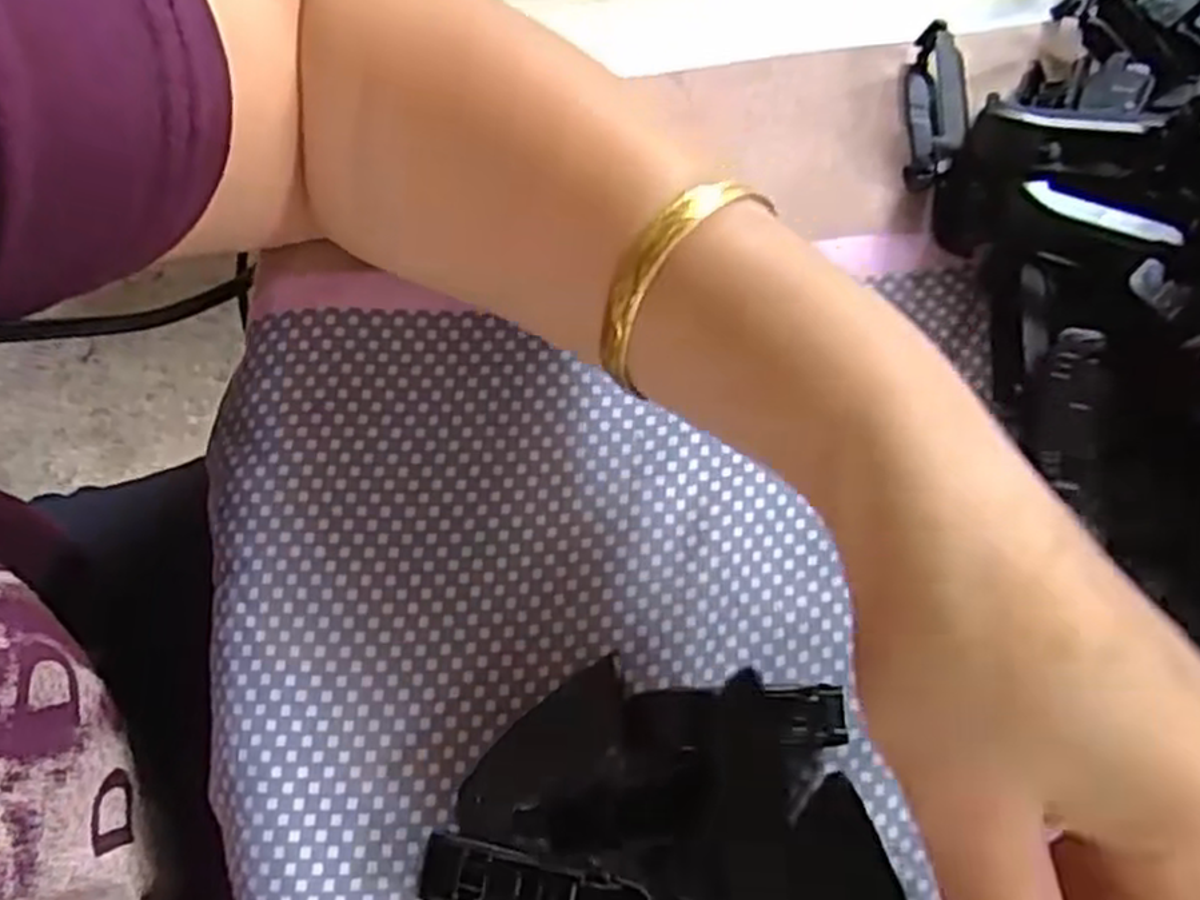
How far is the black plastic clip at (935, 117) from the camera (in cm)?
30.8
